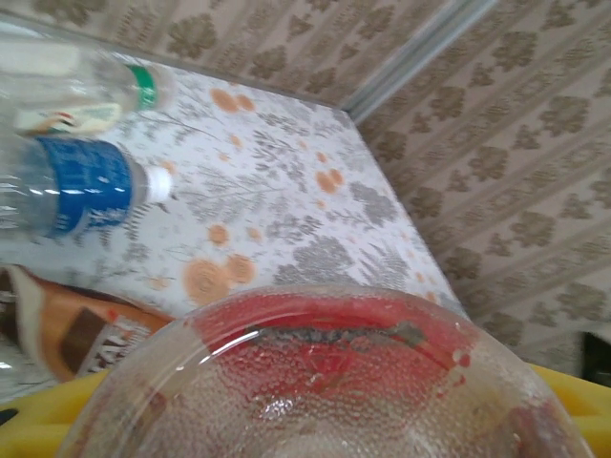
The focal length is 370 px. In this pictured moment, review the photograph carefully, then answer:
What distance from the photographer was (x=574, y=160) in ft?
1.961

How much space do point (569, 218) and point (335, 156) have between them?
0.401 m

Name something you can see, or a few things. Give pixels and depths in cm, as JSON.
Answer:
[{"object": "blue-label bottle", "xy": [81, 185], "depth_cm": 22.2}]

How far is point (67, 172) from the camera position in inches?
8.57

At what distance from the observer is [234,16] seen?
0.467 m

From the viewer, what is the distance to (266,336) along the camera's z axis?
75 millimetres

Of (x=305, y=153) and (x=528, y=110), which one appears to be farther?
(x=528, y=110)

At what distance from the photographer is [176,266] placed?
309 mm

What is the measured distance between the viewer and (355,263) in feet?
1.635

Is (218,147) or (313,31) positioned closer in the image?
(218,147)

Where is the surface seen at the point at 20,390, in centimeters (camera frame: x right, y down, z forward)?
(-15.8, 8.8, 20.2)

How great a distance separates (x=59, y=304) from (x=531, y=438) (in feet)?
0.712

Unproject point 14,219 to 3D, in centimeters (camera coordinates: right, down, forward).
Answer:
(-17.3, -0.6, 21.7)

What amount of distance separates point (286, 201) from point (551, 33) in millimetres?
526

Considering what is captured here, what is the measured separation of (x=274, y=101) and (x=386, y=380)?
1.815ft

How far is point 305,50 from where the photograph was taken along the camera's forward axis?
1.927ft

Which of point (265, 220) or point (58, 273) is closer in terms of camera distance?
point (58, 273)

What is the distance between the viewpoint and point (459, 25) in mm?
671
